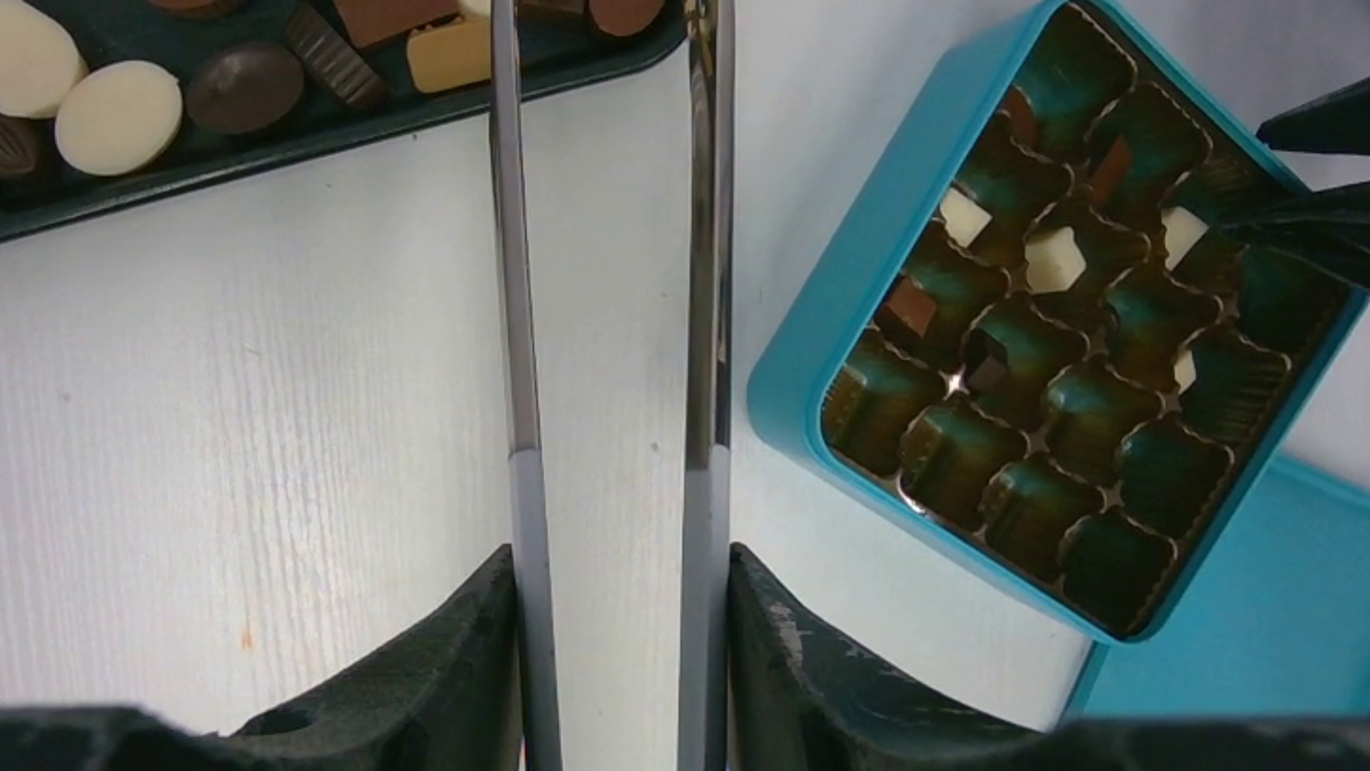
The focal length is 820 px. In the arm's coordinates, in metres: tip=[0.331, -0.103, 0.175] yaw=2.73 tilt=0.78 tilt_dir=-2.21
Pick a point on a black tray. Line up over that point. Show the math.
Black tray: pixel (198, 171)
Going straight down, the gripper lands at: (534, 452)
Error right in the picture: about -0.103 m
Error up in the picture: about 0.094 m
Picture right, in the arm's axes = (cos(yaw), sin(yaw)) = (cos(2.73), sin(2.73)) = (-0.916, 0.400)
Picture up, in the arm's axes = (-sin(yaw), cos(yaw)) = (-0.400, -0.916)
Move = error right * picture right + error up * picture up = -0.103 * (-0.916, 0.400) + 0.094 * (-0.400, -0.916) = (0.057, -0.127) m
Goal = tip + move = (0.331, -0.103) + (0.057, -0.127) = (0.388, -0.230) m
Length of the move = sqrt(0.057^2 + (-0.127)^2) = 0.139 m
Lined up before the move (within 0.02 m)? 0.139 >= 0.02, so no
